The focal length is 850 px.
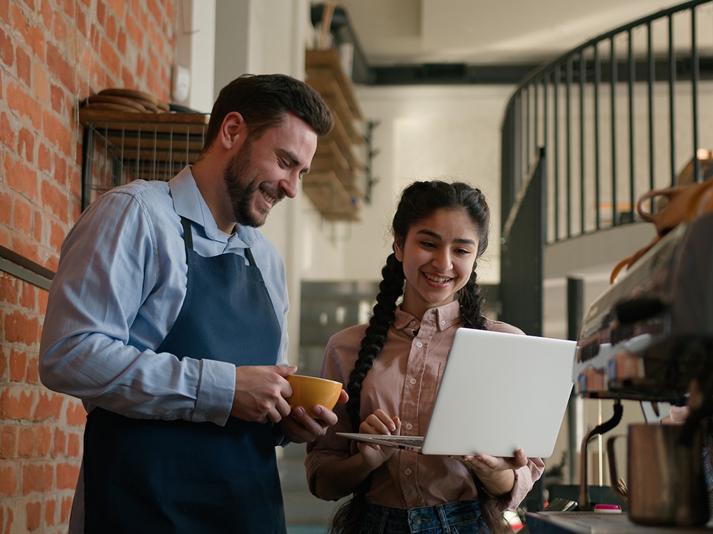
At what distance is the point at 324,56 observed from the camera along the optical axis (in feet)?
19.1

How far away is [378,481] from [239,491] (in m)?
0.28

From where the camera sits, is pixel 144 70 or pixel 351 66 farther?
pixel 351 66

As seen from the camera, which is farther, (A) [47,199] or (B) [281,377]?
(A) [47,199]

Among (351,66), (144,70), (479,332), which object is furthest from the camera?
(351,66)

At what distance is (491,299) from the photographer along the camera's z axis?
5425 millimetres

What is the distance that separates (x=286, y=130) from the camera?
5.37 feet

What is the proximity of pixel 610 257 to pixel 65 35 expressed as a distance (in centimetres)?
304

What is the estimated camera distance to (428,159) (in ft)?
31.4

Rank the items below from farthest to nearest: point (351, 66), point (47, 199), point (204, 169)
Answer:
point (351, 66)
point (47, 199)
point (204, 169)

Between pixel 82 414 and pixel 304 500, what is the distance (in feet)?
5.71

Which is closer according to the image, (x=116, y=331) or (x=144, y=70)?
(x=116, y=331)

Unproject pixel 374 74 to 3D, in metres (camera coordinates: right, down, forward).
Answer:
(0.20, -2.15, 9.45)

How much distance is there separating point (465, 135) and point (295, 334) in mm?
4783

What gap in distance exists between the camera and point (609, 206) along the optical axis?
759 centimetres

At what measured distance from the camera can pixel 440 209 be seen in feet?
5.73

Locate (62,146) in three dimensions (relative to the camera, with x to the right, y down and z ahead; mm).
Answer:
(-741, -305, 2156)

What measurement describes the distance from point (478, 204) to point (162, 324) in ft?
2.36

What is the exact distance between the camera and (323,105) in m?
1.70

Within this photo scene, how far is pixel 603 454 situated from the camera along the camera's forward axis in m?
2.98

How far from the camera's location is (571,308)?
379 centimetres

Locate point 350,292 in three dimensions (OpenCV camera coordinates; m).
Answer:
(-0.04, 0.19, 6.12)

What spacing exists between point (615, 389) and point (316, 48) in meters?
5.46
